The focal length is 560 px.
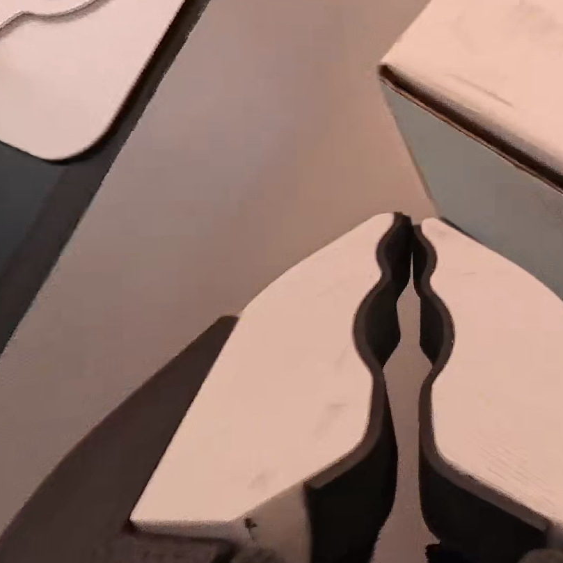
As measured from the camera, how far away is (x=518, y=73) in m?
0.119

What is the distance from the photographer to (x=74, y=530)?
7.2 centimetres

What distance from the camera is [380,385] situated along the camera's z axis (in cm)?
8.1

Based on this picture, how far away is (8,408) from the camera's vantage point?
29.4 centimetres

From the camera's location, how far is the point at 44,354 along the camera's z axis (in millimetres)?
293

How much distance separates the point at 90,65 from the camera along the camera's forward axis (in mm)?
325

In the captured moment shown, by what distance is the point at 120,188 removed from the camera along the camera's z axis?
30.0 centimetres
